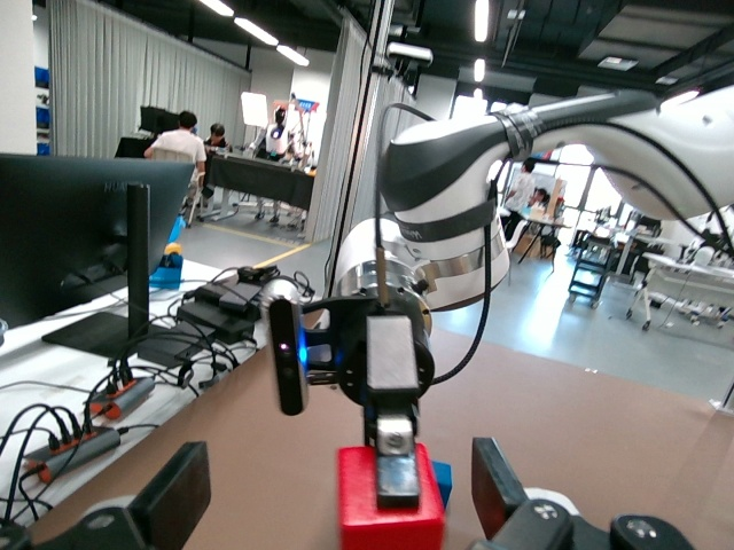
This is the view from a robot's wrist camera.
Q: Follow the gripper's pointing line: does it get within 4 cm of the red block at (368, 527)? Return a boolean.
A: false
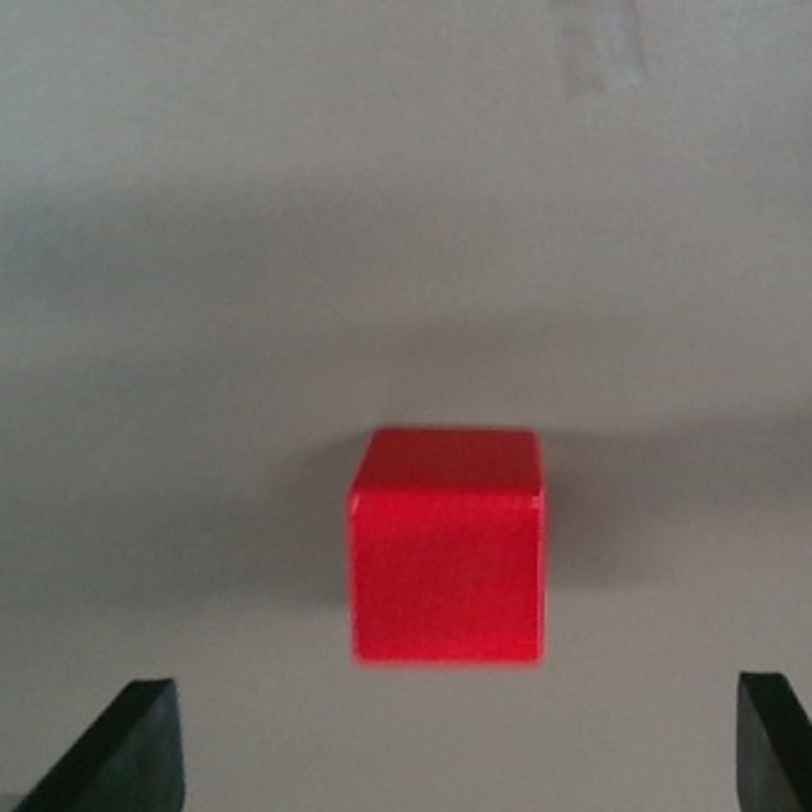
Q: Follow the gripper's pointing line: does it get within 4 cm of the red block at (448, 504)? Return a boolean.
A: true
